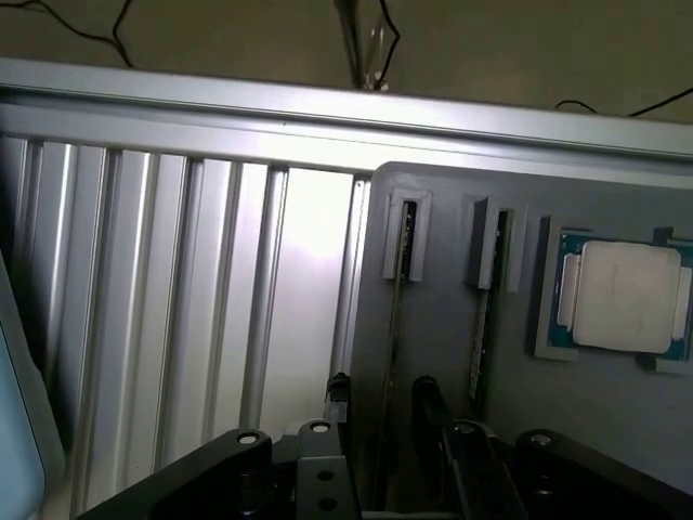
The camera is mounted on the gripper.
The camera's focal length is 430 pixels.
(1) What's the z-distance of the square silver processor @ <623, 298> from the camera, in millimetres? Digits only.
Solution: 165
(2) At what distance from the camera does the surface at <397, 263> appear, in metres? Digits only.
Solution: 0.161
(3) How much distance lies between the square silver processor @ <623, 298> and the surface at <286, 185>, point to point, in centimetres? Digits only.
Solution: 14.7
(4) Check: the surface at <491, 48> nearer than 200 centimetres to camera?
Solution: yes
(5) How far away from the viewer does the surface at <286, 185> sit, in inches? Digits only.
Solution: 7.7
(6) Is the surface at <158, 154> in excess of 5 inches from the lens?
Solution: yes
